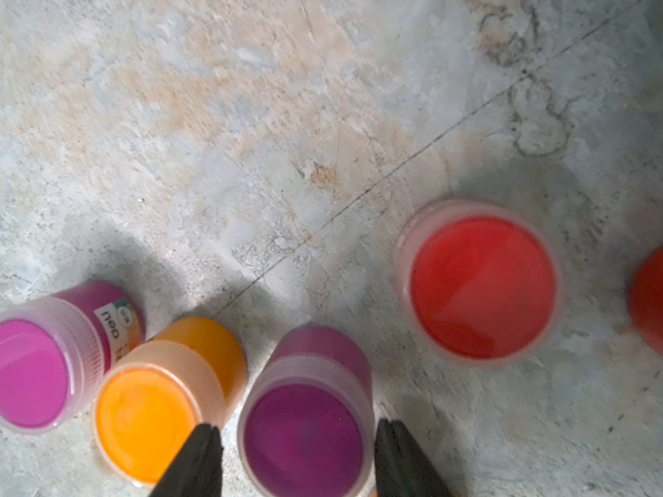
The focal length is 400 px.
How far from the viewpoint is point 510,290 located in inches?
3.53

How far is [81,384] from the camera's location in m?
0.106

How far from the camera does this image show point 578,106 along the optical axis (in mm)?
114

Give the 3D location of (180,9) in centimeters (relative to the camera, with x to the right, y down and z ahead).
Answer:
(-4.8, -7.1, 11.8)

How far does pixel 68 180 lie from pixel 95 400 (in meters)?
0.071

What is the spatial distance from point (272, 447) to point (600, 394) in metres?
0.094

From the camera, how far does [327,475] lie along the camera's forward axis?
9.6 cm

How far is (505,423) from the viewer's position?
0.128m

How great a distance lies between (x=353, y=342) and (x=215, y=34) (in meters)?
0.100

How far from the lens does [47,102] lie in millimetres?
125

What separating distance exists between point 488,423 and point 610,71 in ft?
0.323

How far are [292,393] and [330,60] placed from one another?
0.088 metres

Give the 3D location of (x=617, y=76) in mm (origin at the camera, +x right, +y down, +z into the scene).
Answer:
(76, -44, 113)

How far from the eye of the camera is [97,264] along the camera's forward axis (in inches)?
5.21

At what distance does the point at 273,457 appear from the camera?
0.320ft

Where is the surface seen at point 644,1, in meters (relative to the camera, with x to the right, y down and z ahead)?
(0.081, -0.061, 0.110)

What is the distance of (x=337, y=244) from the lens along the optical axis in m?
0.125
